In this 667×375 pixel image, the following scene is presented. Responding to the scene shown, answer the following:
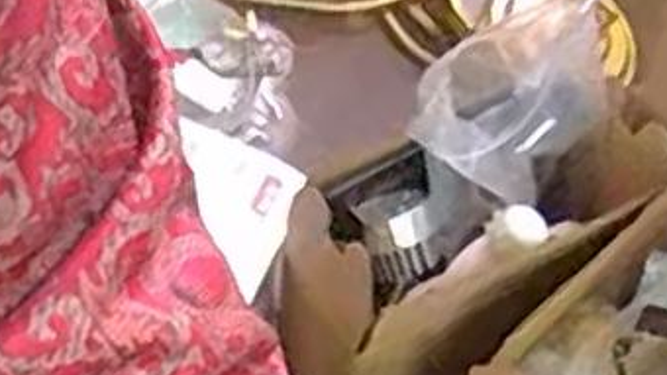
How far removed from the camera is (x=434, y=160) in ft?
2.437

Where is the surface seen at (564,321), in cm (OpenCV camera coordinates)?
(13.3, 7.7, 74.7)

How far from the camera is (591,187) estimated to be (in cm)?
78.4

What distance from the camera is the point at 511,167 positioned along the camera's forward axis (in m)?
0.725

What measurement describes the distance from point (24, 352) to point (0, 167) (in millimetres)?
38

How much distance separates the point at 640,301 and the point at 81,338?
21.37 inches

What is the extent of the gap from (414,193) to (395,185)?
0.68 inches

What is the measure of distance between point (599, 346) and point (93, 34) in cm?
53.8

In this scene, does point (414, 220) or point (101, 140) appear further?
point (414, 220)

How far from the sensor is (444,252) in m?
0.768

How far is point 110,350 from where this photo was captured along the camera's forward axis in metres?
0.237

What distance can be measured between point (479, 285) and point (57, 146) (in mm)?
517

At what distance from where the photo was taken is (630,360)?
70.3 centimetres

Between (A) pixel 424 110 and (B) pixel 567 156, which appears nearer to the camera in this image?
(A) pixel 424 110

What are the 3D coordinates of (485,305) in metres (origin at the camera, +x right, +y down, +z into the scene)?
(0.084, 0.066, 0.717)

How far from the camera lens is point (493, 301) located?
71.6 cm

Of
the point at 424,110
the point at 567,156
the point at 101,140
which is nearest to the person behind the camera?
the point at 101,140

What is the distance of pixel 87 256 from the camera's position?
23.5 cm

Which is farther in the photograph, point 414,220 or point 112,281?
point 414,220

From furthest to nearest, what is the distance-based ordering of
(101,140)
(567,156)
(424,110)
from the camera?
(567,156), (424,110), (101,140)

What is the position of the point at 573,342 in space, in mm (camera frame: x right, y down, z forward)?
(136, 89, 737)

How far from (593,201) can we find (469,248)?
9.4 centimetres

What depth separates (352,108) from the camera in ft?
3.904
